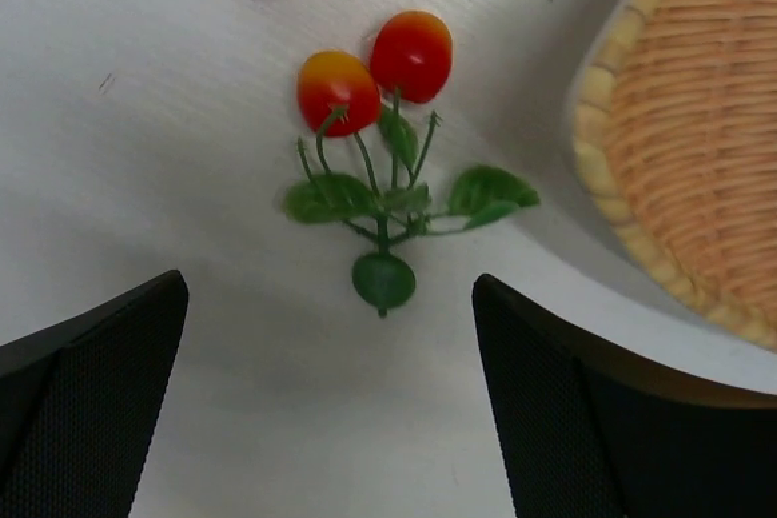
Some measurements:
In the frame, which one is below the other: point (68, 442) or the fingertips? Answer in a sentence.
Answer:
Point (68, 442) appears below the fingertips in the frame.
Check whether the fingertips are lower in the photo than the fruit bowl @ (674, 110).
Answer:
Yes.
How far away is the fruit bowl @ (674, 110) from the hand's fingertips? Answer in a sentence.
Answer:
I'd put it at 10.9 centimeters.
